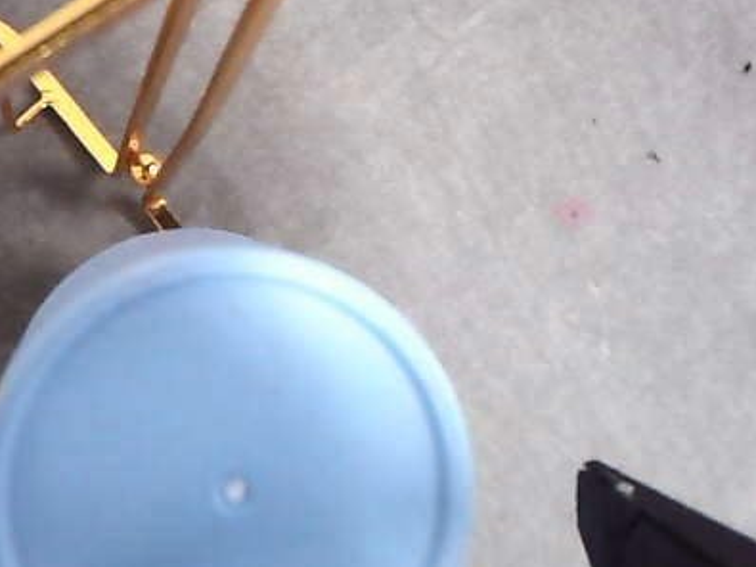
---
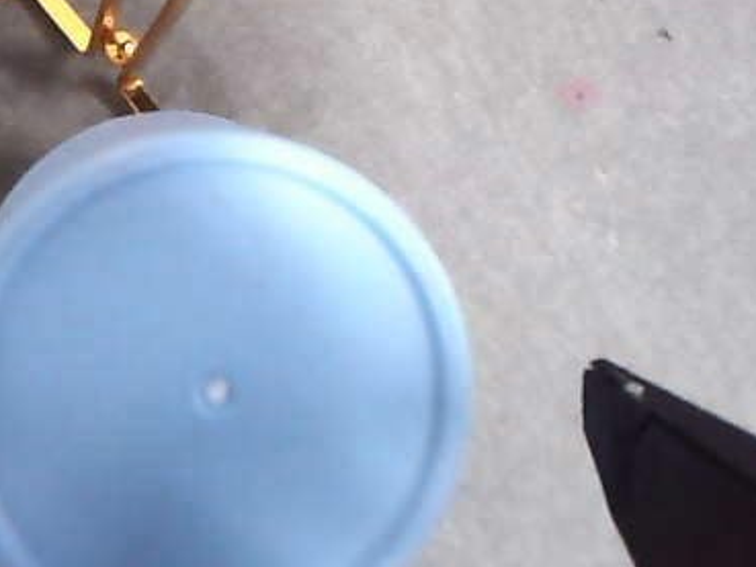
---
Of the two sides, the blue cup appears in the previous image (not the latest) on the left.
